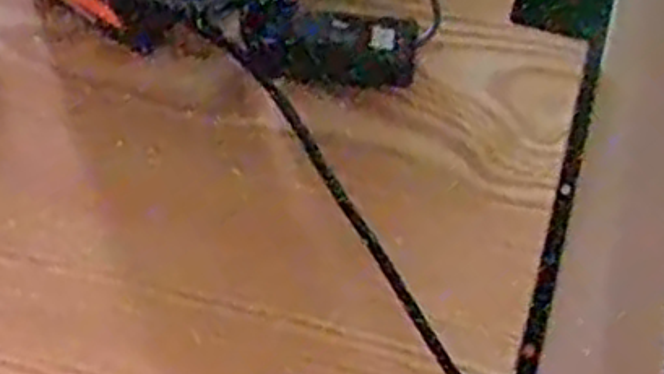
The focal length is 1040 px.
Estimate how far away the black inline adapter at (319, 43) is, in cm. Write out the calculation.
Opposite edges: (241, 33), (417, 48)
Physical span ≈ 8.2 cm
Apparent span = sqrt((417 - 241)^2 + (48 - 33)^2) = 177 px
Distance = focal length * physical span / apparent span = 1040 * 8.2 / 177 = 48.2 cm
